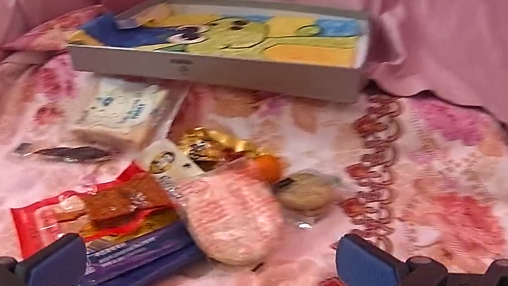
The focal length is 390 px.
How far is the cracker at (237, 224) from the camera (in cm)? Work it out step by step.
True size ≈ 8.0 cm
Endpoints: (209, 171), (259, 264)
Size in pixels = √((259 - 209)² + (264 - 171)²) = 106 px
Distance from the camera = focal length × true size / size in pixels = 390 × 8.0 / 106 = 29.4 cm
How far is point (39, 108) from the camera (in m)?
0.494
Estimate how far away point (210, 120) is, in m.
0.435
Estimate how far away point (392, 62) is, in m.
0.403
